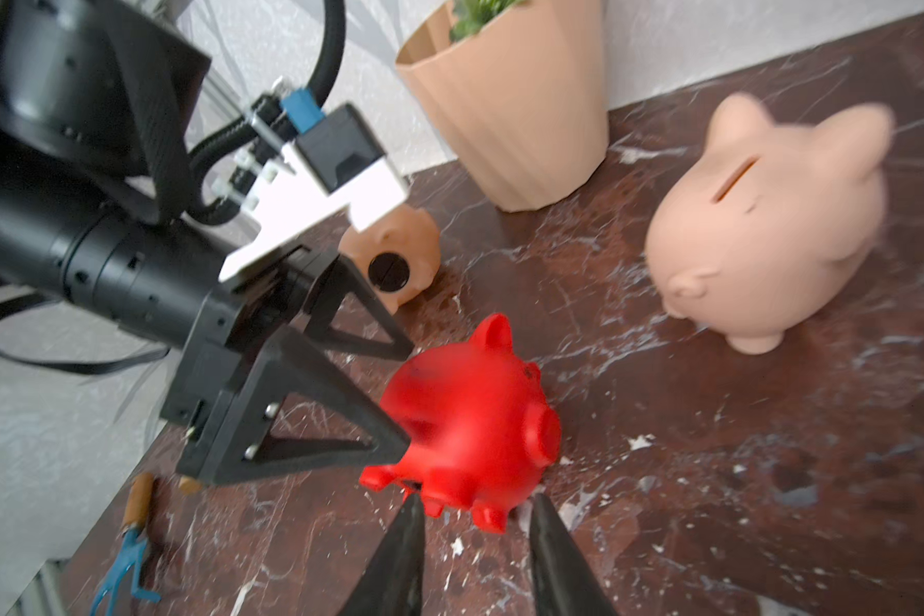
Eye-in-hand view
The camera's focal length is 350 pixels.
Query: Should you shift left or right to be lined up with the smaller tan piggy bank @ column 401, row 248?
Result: For the smaller tan piggy bank @ column 401, row 248, it's left.
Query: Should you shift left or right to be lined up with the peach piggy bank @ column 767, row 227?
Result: For the peach piggy bank @ column 767, row 227, it's right.
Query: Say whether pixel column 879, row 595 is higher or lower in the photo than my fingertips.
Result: Pixel column 879, row 595 is lower in the photo.
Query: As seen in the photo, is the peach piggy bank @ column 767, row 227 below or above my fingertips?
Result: The peach piggy bank @ column 767, row 227 appears above the fingertips in the photo.
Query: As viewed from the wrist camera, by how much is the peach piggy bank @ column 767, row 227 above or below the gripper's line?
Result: Shift 2 in up to line up.
